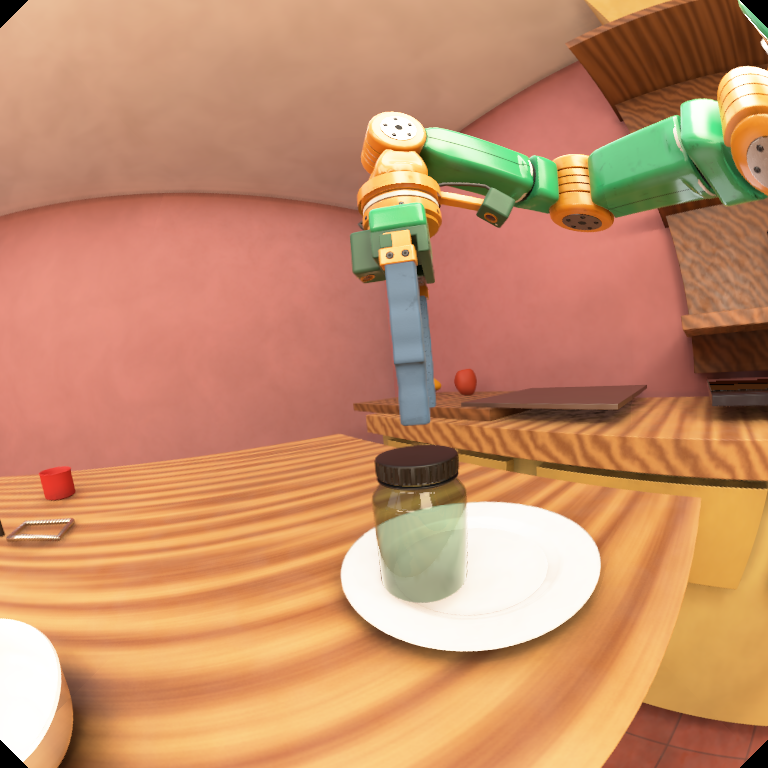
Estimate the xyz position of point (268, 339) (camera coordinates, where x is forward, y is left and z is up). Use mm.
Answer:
(2164, 836, 322)

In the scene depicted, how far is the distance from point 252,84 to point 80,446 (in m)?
2.385

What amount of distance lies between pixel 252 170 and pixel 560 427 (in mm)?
2369

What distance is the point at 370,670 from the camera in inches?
6.14

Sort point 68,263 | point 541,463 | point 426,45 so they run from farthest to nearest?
point 68,263
point 426,45
point 541,463

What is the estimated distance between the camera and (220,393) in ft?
6.445

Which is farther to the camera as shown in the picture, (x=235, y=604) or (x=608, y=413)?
(x=608, y=413)

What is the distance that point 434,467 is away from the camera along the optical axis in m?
0.208

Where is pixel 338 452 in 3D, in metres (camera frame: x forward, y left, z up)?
(0.867, 0.128, -0.193)

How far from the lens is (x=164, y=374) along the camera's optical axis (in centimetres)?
174.7

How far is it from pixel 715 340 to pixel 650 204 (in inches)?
38.76

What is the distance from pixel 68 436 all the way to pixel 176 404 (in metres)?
0.873

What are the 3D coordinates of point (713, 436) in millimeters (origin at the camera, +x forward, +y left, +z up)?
(369, -646, -103)

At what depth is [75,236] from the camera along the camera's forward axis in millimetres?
1294

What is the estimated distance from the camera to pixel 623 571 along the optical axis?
0.653 feet

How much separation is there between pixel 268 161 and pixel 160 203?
2.920ft

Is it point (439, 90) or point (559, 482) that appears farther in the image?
point (439, 90)

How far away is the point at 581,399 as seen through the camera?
2.563 feet

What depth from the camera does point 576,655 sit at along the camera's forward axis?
130 mm

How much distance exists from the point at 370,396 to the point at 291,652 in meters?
2.453

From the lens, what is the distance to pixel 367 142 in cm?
21.6

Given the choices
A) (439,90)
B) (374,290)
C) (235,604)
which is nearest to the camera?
(235,604)

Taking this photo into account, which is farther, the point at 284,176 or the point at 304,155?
the point at 284,176
